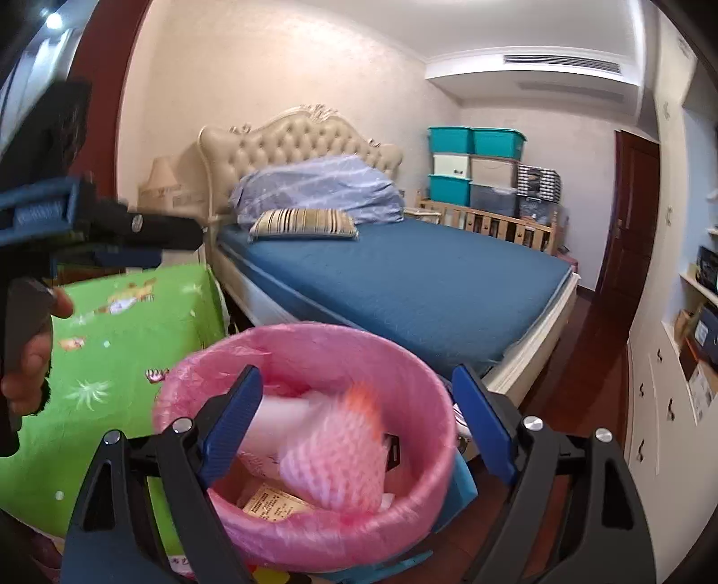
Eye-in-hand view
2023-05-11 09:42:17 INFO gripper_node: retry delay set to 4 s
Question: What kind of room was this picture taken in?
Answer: It was taken in a bedroom.

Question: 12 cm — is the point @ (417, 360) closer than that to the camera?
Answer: no

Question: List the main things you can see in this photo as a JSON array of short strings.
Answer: ["bed with a tufted headboard", "striped pillow", "bedside lamp", "green patterned sheet", "bin with a pink plastic liner", "stacked storage boxes", "wooden door", "white cabinets", "air vent", "gripper jaws"]

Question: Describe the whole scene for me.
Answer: A bin lined with pink plastic sits in the foreground between two gripper jaws, with a blurry pink and white item and some other things inside it. Behind it is a large bed with a cream tufted headboard, and a green patterned surface is off to the left. Storage boxes are stacked on the far side of the room, and white cabinets run along the right.

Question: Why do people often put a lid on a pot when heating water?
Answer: A lid keeps the heat in, so the water boils sooner.

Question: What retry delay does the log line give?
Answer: 4 s

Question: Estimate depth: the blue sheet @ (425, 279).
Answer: roughly 91.9 cm

